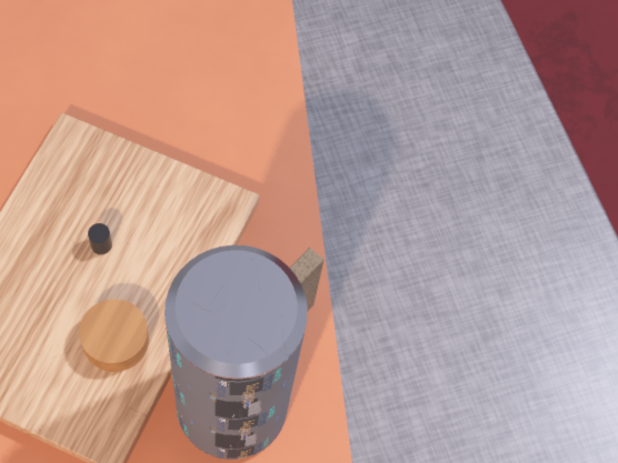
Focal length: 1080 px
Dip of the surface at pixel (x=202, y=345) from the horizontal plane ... 1 degree
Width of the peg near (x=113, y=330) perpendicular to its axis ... 0.032m
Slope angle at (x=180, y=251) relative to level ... 0 degrees
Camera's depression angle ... 64 degrees
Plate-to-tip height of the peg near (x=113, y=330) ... 0.013m
